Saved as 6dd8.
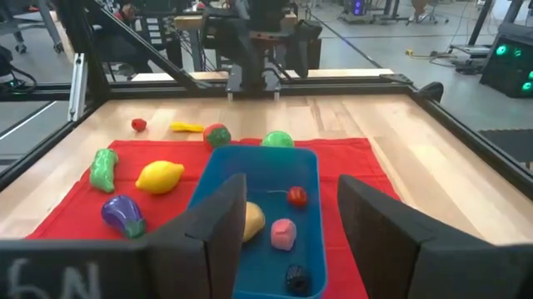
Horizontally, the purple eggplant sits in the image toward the left.
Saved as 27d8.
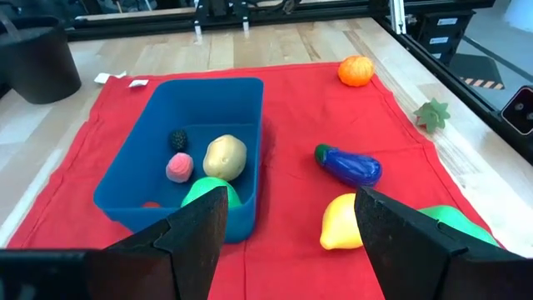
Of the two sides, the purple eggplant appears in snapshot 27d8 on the right.
